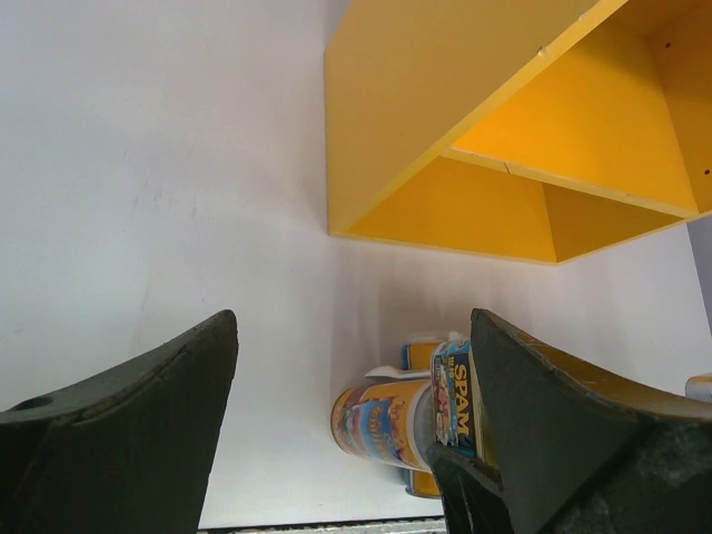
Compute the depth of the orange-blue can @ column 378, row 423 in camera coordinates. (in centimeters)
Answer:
Close to 32 cm.
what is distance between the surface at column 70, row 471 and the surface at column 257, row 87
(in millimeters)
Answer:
About 469 mm apart.
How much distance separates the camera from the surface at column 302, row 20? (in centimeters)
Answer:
Depth: 53 cm.
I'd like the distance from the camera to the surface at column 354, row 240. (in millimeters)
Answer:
That's 471 mm.
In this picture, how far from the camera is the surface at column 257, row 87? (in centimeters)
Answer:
Depth: 47 cm.
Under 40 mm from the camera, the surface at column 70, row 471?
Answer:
No.
